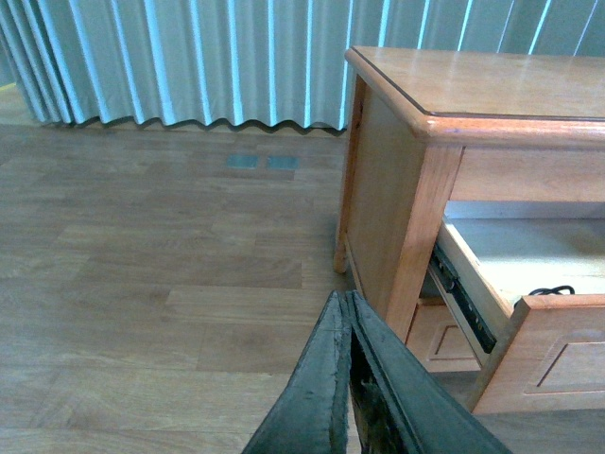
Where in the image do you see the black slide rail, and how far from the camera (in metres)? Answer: column 462, row 301, 0.38 m
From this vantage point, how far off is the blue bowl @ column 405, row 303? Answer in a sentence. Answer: I can't answer that: there isn't a blue bowl in the photo.
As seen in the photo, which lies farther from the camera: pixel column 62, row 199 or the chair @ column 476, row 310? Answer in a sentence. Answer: There isn't a chair in this view.
